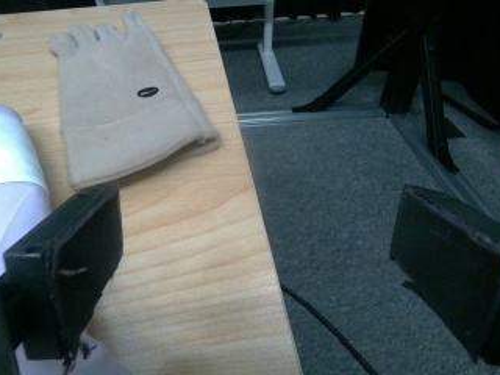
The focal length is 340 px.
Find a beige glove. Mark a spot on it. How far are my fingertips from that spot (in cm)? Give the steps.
Where the fingertips would meet: pixel (249, 207), depth ≈ 11.2 cm
Beige glove: pixel (132, 113), depth ≈ 21.3 cm
Forward = object depth − fingertip depth = 21.3 − 11.2 = 10.1 cm
Right of the fingertips ≈ -6.6 cm
Down from the fingertips ≈ -5.3 cm
Straight-line distance = √(forward² + right² + down²) = √(10.1² + (-6.6)² + (-5.3)²) = 13.2 cm
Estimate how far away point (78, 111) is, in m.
0.22
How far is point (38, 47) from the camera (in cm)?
33.1
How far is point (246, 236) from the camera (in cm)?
15.5
